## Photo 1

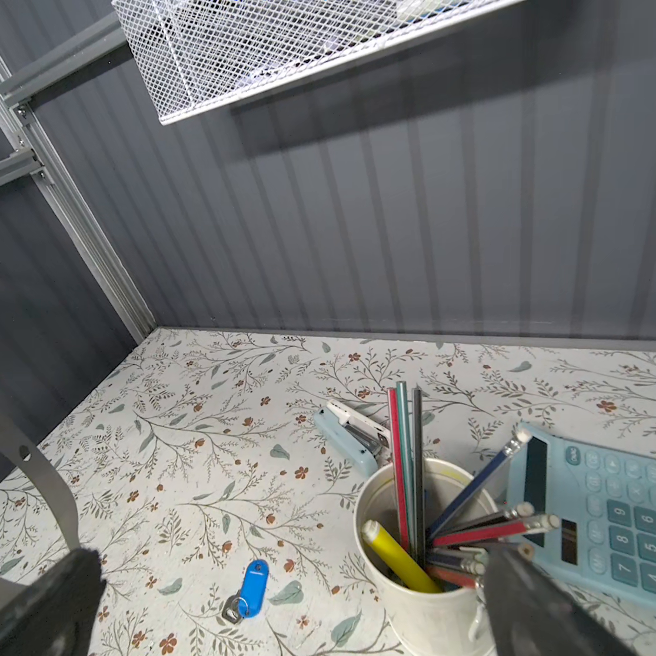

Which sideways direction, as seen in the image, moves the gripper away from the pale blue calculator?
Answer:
left
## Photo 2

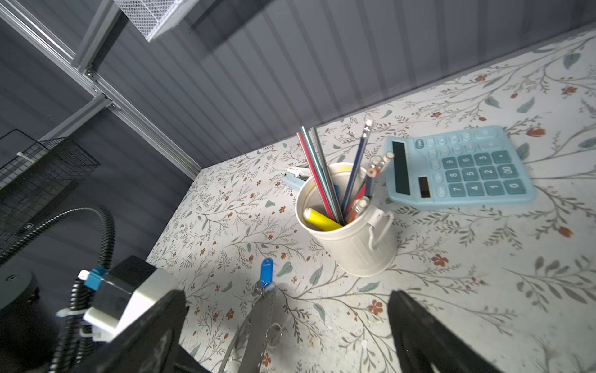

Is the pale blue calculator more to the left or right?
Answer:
right
